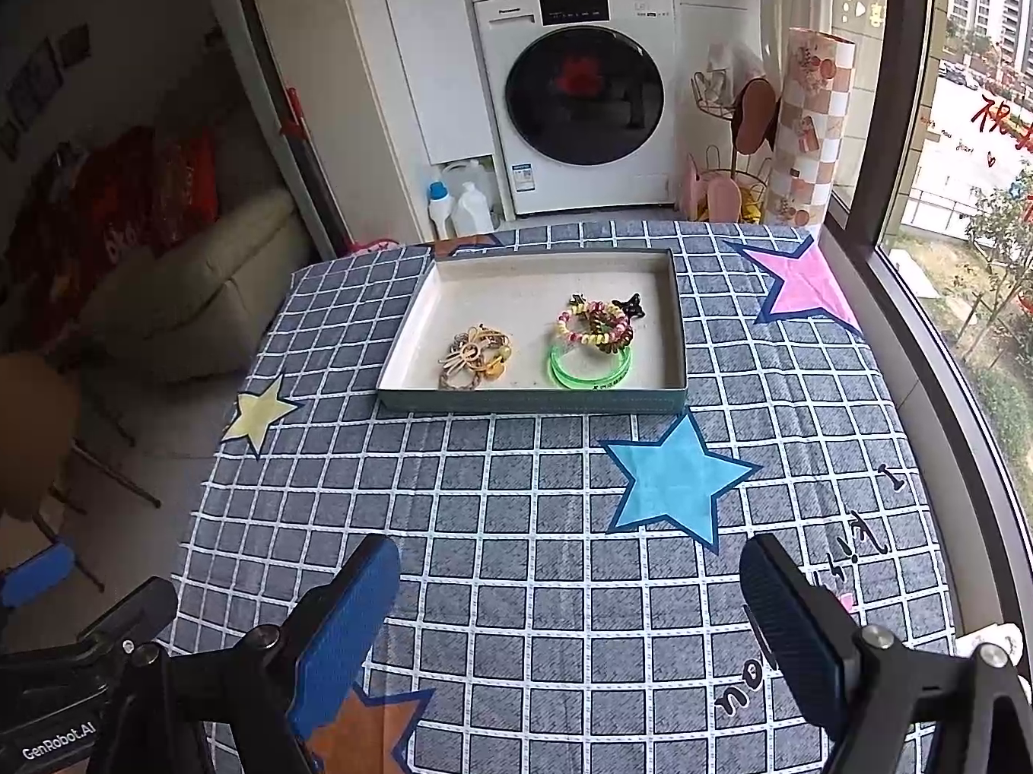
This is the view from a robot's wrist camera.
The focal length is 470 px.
1. In this image, is the tray narrower than 6 inches? Return a boolean.
False
2. hey which is further back, the blue star at pixel (678, 480) or the tray
Between the blue star at pixel (678, 480) and the tray, the one lying at greater depth is the tray.
3. What is the distance between the blue star at pixel (678, 480) and the tray at pixel (518, 294), measured point to point? A rough figure will do.
The 3D distance between the blue star at pixel (678, 480) and the tray at pixel (518, 294) comes to 11 inches.
